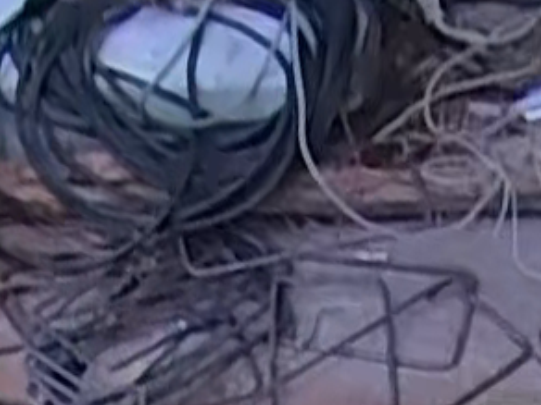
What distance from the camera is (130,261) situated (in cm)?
102.7

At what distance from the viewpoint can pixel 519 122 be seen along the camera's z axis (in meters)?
1.14

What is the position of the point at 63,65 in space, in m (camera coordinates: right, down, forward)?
(-0.172, -0.114, 1.091)

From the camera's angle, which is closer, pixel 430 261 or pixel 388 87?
pixel 430 261

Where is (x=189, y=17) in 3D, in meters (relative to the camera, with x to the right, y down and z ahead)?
(-0.068, -0.156, 1.109)

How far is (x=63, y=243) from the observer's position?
104.8 centimetres

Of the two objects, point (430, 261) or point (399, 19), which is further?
point (399, 19)

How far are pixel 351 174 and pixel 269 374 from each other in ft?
0.61

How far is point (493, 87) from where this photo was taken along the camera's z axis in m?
1.17

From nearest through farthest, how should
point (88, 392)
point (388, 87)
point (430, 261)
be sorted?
point (88, 392) < point (430, 261) < point (388, 87)

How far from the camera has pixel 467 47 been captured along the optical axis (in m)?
1.23

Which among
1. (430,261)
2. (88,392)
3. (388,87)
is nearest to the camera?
(88,392)

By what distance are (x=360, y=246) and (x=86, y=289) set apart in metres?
0.22

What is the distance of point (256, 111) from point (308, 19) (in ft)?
0.29

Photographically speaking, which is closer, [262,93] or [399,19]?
[262,93]

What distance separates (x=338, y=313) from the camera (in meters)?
1.01

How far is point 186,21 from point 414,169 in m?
0.23

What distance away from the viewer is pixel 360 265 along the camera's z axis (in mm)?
1032

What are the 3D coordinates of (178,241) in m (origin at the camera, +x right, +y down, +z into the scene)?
(-0.072, 0.031, 1.038)

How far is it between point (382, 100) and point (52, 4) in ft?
0.96

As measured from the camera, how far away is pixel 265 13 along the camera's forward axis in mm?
1100

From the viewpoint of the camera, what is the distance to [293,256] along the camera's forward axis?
3.410 ft

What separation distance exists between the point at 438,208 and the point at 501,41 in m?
0.26
